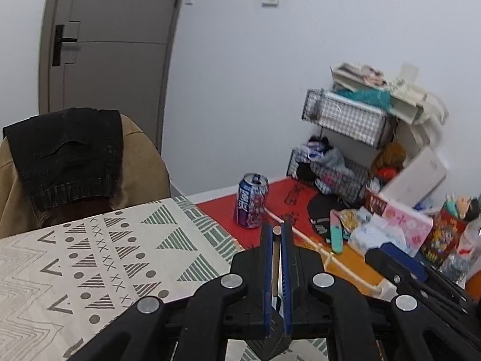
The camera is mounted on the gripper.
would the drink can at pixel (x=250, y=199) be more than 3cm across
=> yes
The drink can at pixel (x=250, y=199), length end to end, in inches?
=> 5in
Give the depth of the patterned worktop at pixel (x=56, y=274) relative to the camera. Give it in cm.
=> 31cm
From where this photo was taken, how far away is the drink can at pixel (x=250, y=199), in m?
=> 0.55m
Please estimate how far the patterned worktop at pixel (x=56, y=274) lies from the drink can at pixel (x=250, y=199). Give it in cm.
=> 41cm
